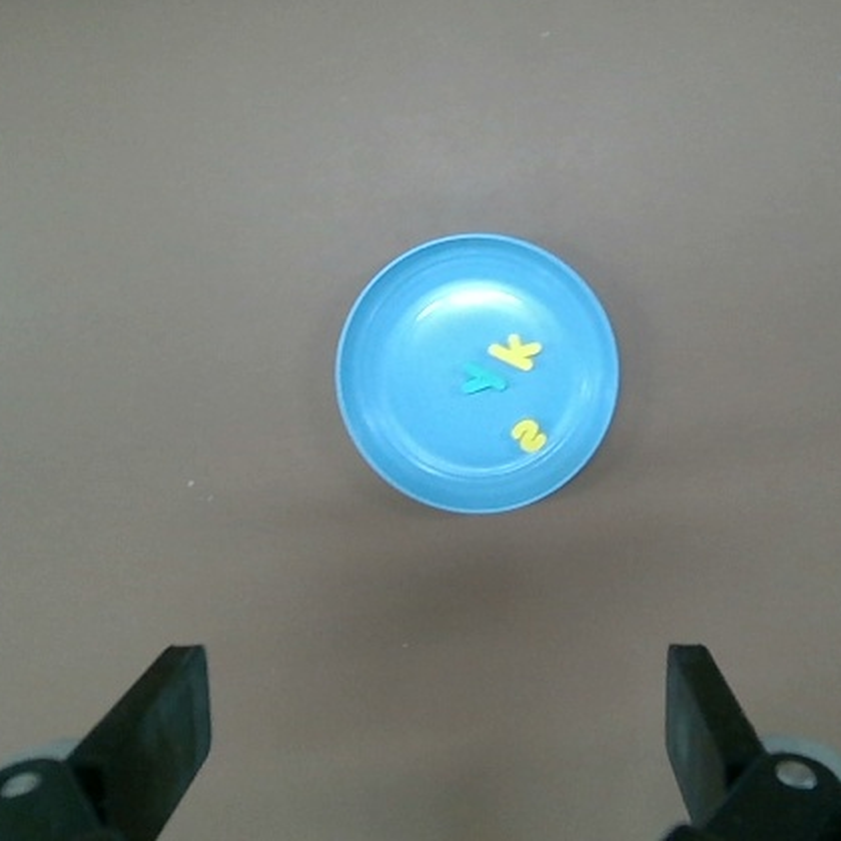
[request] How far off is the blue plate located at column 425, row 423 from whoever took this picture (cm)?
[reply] In camera coordinates, the blue plate located at column 425, row 423 has a depth of 56.3 cm.
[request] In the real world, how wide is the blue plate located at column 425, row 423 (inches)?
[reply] The blue plate located at column 425, row 423 has a width of 7.8 in.
